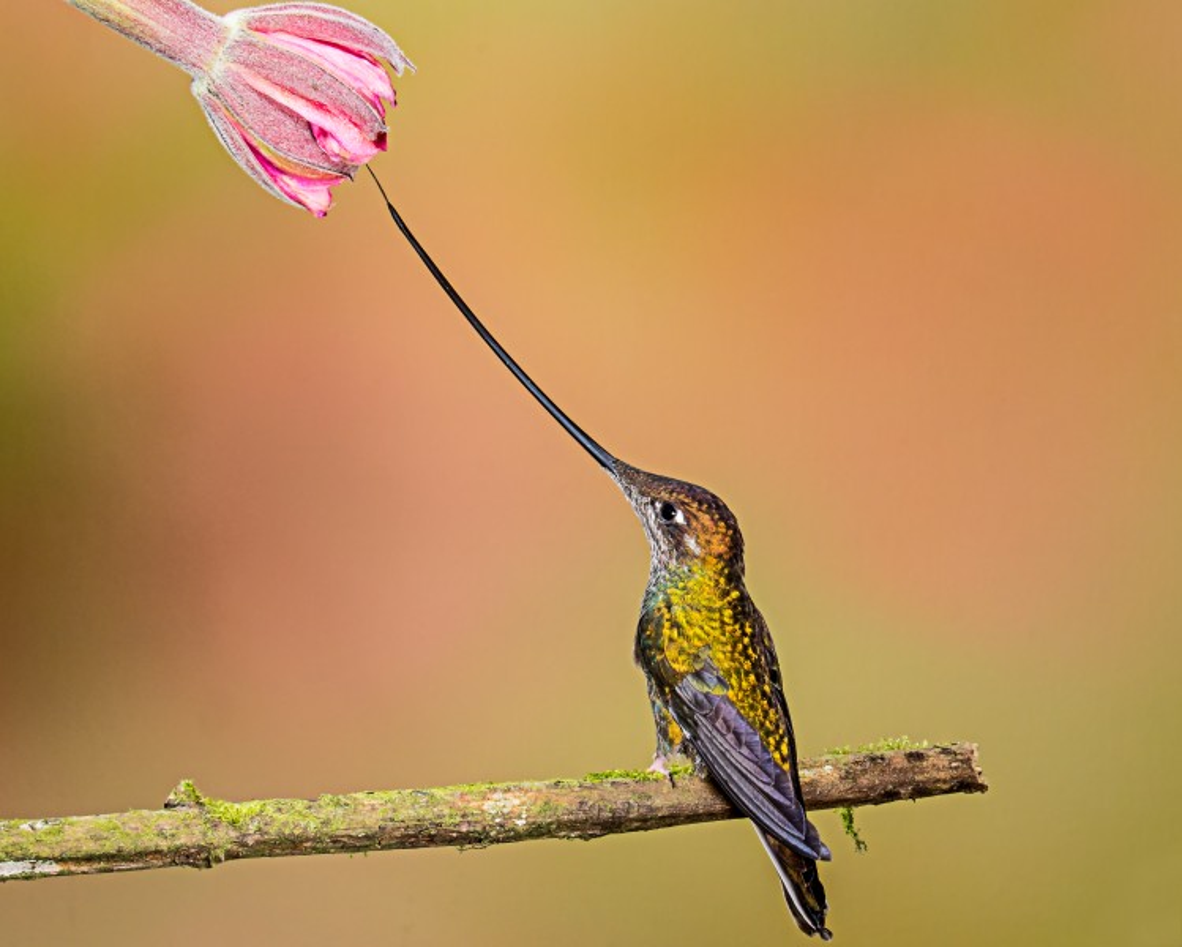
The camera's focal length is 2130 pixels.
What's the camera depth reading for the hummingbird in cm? 53.7 centimetres
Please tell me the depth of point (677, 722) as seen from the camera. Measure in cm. 53.0 centimetres
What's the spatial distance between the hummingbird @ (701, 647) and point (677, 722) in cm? 2.0 centimetres
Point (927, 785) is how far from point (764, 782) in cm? 3.8 centimetres
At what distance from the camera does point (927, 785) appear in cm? 49.5 centimetres
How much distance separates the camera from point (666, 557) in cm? 54.6 centimetres
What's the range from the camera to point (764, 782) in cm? 49.2 centimetres
